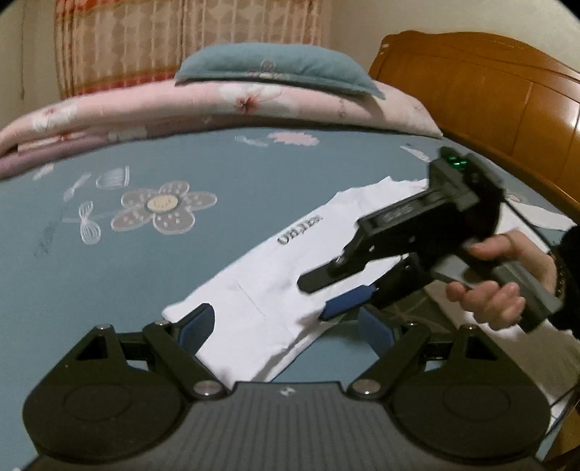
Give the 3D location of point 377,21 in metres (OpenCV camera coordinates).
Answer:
(0.727, -1.804, 1.529)

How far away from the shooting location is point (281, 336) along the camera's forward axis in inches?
9.30

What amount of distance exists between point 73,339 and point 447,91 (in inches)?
64.12

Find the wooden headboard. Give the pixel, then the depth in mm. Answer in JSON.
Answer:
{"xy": [489, 91], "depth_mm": 835}

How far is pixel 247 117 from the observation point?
792 millimetres

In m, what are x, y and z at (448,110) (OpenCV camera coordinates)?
(0.833, -0.691, 1.082)

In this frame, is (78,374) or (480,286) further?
(480,286)

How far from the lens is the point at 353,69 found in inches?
31.59

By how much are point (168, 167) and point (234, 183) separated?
17.8 centimetres

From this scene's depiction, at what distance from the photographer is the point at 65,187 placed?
0.45 meters

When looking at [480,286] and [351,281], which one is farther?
[351,281]

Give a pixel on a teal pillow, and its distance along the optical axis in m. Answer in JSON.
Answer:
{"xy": [275, 69], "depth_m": 0.746}

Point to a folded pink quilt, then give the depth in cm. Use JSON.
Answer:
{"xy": [217, 109], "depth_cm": 73.0}

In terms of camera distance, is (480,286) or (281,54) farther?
(281,54)

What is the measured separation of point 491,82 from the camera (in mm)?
813

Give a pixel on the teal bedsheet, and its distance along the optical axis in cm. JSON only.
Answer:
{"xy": [126, 290], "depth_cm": 26.2}

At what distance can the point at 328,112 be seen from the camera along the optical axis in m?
0.84

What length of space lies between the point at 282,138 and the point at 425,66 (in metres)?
1.15

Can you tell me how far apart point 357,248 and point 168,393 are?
0.15 metres

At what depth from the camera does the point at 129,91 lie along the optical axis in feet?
2.12

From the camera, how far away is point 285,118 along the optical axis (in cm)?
83.5

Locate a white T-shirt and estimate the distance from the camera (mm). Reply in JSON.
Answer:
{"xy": [290, 261], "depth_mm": 316}
